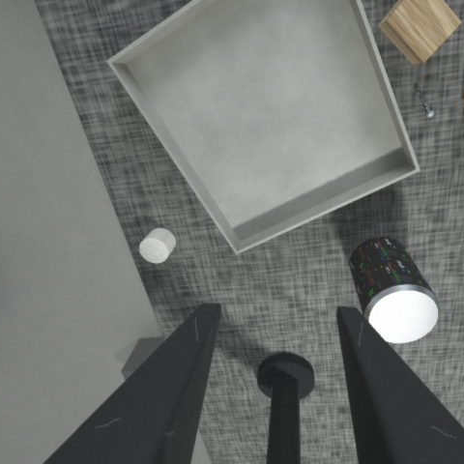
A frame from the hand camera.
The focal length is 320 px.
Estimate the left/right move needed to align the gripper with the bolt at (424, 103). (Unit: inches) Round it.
It's 6 inches to the right.
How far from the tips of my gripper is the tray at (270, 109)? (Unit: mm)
roughly 269 millimetres
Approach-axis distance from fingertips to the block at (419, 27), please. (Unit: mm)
230 millimetres.
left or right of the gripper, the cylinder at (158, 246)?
Easy: left.
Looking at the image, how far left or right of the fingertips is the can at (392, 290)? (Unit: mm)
It comes to 105 millimetres to the right.
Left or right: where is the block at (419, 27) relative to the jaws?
Looks like right.
